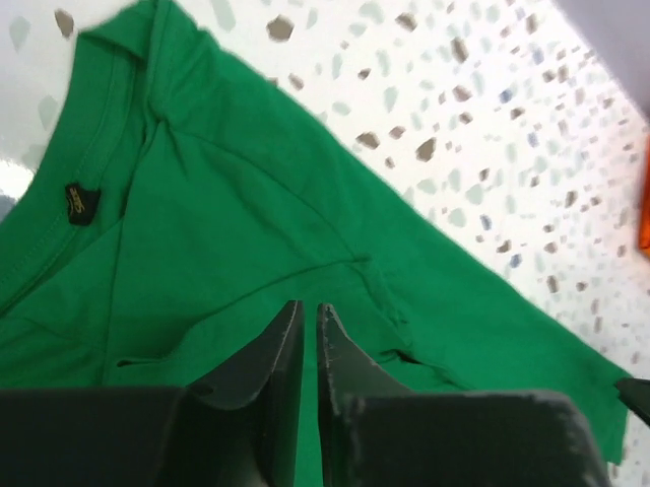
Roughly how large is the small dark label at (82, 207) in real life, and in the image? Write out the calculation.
Physical span ≈ 1.7 cm
Opposite edges: (82, 188), (82, 225)
Apparent span = 225 - 188 = 37 px
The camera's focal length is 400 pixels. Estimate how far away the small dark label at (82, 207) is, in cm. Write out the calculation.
Depth = focal length · physical span / apparent span = 400 · 1.7 / 37 = 18.4 cm
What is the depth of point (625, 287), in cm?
50.5
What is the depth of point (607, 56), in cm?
49.7
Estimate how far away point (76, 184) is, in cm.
17.6
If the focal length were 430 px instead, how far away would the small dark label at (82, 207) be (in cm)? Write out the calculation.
Depth = focal length · physical span / apparent span = 430 · 1.7 / 37 = 19.8 cm
